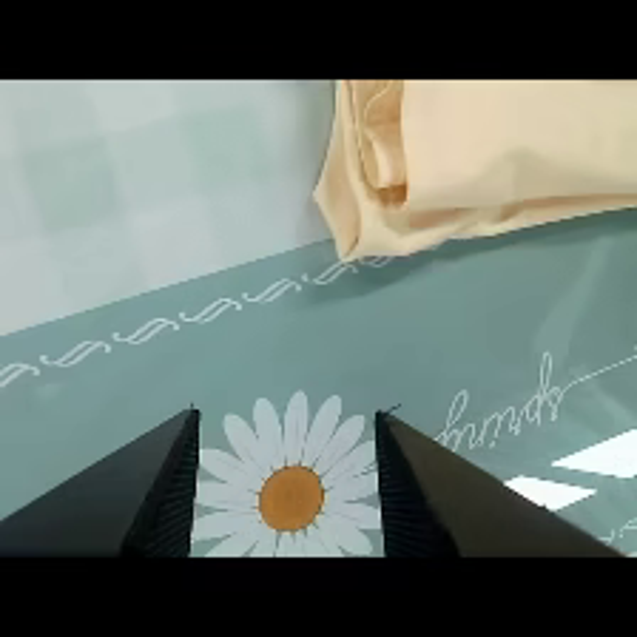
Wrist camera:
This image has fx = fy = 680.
* **distance camera to point (78, 308):** 13.0 inches
* **distance from camera to point (342, 388):** 15.0 inches
* **lens-to-point (297, 402) distance:** 14.7 inches
* **depth to point (132, 245):** 13.2 inches
* **3D dist point (501, 473) to point (297, 402):** 5.7 inches
* **point (226, 501) depth from viewpoint:** 14.3 inches
* **point (379, 174) depth estimate:** 13.5 inches
* **point (501, 473) depth value:** 16.7 inches
